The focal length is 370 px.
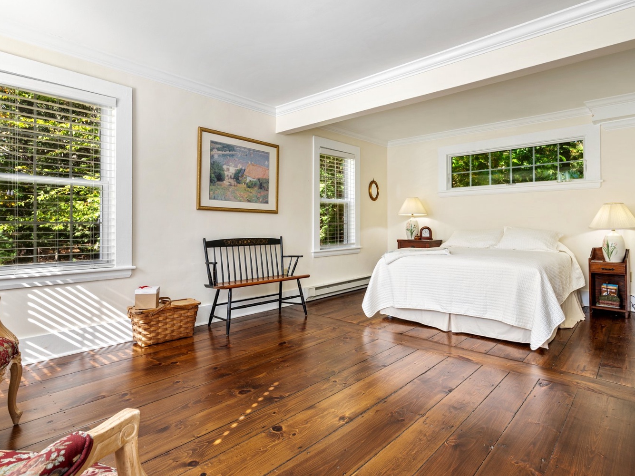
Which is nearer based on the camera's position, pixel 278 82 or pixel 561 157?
pixel 278 82

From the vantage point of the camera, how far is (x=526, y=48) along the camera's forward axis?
2.67 metres

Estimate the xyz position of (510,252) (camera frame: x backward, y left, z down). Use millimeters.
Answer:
(-3938, -2106, 159)

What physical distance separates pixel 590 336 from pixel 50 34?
515cm

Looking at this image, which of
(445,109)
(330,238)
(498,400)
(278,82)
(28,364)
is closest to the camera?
(498,400)

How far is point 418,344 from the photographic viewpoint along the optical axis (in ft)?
10.3

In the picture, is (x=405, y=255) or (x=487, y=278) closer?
(x=487, y=278)

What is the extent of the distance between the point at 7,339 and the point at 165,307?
1.36 meters

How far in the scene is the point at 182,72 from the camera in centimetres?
359

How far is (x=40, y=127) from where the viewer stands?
2967 mm

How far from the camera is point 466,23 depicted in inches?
103

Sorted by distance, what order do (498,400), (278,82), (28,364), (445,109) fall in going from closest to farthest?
1. (498,400)
2. (28,364)
3. (278,82)
4. (445,109)

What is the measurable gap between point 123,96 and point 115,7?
92 cm

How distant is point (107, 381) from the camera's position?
2.53 metres

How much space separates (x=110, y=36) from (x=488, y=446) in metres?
3.69

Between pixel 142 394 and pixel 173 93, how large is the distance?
276 centimetres

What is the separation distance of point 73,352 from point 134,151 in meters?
1.76

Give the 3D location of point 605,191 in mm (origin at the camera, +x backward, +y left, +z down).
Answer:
(-4302, -3486, -564)

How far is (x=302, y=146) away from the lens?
4940 mm

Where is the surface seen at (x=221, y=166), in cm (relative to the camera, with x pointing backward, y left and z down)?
(-406, 103, -78)

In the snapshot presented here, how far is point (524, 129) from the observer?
4.88m

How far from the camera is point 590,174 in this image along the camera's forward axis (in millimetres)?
4394

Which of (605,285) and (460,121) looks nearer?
(605,285)
